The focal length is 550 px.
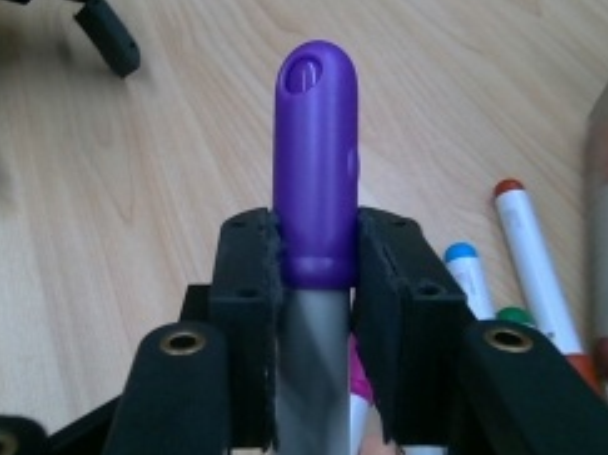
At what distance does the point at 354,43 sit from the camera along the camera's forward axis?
330 millimetres

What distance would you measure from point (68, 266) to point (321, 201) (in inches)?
6.35

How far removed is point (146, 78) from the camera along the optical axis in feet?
0.97

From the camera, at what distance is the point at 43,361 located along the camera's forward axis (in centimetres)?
20.6

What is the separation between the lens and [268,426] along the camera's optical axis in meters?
0.08

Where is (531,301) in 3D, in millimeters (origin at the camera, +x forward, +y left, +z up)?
(234, -95, -31)

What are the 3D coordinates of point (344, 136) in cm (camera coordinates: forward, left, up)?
(11.2, -0.8, 1.9)

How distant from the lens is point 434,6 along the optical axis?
359 mm

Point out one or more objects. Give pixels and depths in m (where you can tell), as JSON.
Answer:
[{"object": "blue-capped marker", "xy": [469, 273]}, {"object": "purple marker", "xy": [316, 166], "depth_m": 0.109}]

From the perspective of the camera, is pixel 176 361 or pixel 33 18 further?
pixel 33 18

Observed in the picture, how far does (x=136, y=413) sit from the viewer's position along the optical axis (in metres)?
0.06

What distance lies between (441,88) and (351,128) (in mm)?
220

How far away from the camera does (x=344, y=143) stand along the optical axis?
112mm

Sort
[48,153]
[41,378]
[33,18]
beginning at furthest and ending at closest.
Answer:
[33,18], [48,153], [41,378]

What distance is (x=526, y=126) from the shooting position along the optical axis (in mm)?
305

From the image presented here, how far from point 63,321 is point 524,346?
0.19m

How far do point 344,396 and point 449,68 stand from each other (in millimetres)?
267

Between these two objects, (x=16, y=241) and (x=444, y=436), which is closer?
(x=444, y=436)
